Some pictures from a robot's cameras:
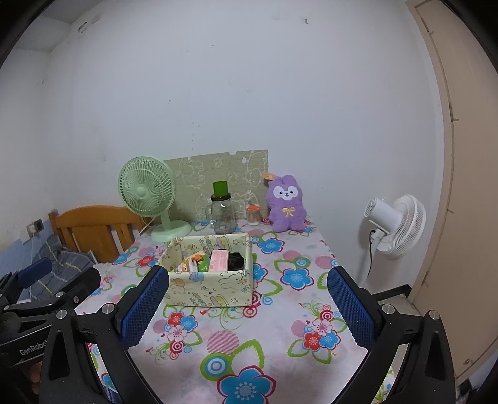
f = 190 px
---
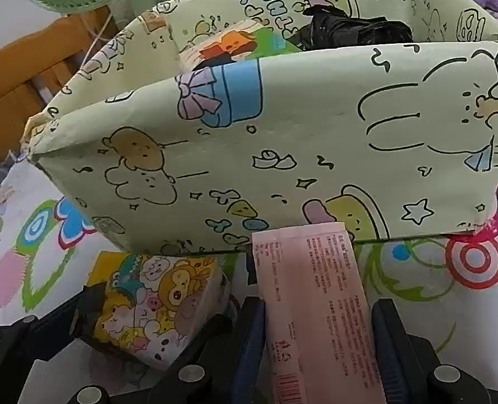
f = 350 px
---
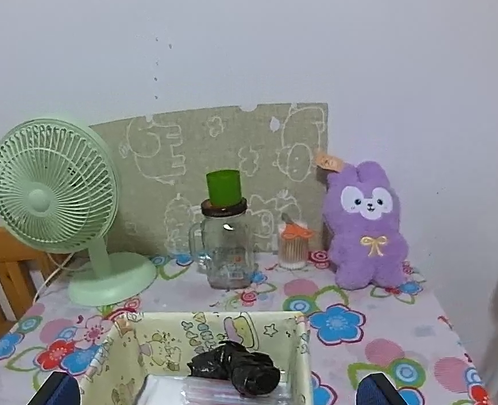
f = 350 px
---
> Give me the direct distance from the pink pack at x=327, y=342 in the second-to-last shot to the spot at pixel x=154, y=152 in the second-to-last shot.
That's roughly 9.0 cm.
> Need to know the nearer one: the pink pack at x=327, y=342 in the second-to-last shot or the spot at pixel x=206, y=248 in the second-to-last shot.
The pink pack at x=327, y=342 in the second-to-last shot, I think.
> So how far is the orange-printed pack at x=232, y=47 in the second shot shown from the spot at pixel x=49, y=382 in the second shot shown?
My estimate is 21.4 cm.
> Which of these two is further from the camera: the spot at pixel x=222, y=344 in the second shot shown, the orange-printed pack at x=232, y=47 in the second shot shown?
The orange-printed pack at x=232, y=47 in the second shot shown is the more distant one.
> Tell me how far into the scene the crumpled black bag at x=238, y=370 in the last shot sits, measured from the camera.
That's 29.6 cm.
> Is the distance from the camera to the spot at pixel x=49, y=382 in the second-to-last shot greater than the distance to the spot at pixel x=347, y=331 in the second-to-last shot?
Yes
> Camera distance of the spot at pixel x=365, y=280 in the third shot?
That's 53.2 cm.
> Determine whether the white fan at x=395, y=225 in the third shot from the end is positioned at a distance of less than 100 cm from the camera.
Yes
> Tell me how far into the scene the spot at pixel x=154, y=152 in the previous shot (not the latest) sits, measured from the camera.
About 12.2 cm from the camera.
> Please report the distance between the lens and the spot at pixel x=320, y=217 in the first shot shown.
Approximately 81.0 cm.
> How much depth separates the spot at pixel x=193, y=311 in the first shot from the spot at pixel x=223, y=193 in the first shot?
Approximately 30.0 cm.
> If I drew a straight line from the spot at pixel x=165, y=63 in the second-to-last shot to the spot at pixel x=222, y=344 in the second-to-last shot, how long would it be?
Close to 20.4 cm.
